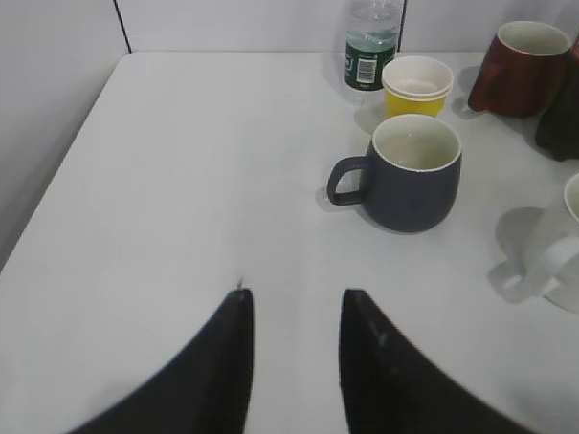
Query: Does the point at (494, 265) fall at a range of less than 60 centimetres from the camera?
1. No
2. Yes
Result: 2. Yes
